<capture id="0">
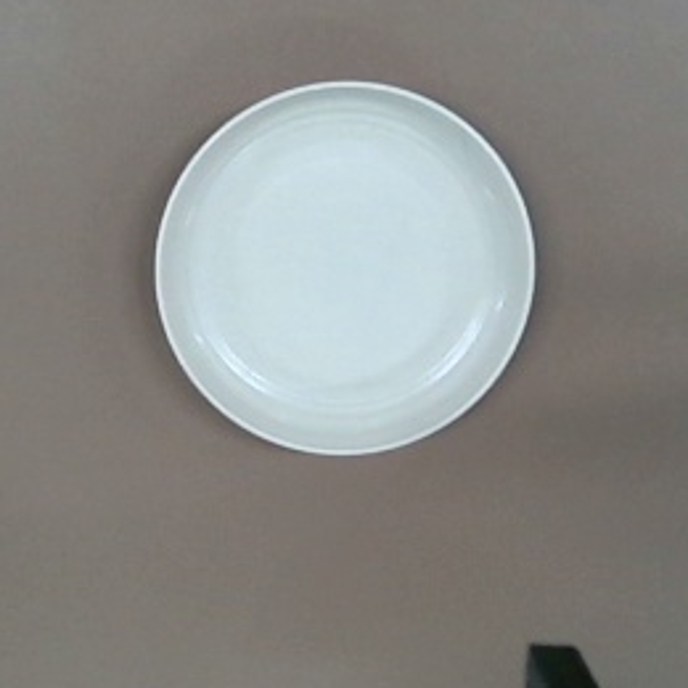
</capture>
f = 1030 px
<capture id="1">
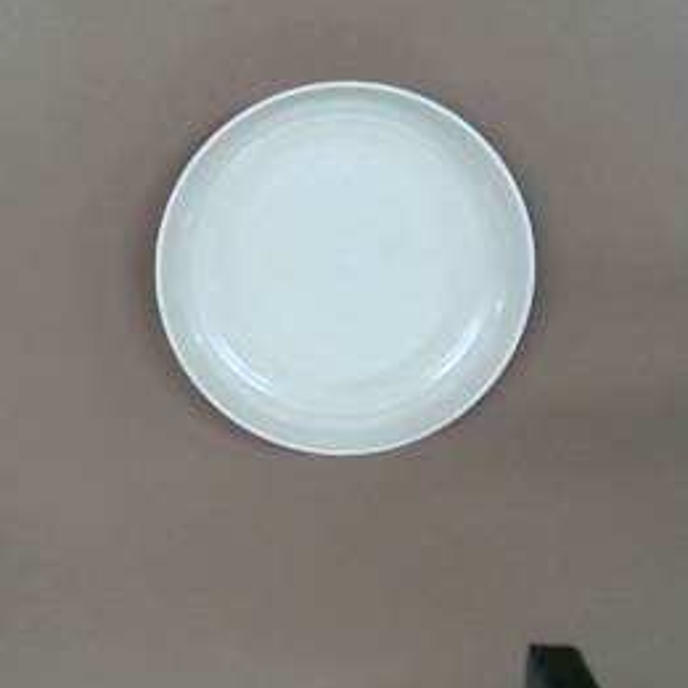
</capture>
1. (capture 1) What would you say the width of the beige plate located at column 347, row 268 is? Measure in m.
Best guess: 0.20 m.
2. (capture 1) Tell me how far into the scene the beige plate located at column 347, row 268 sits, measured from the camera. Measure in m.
Estimated at 0.55 m.
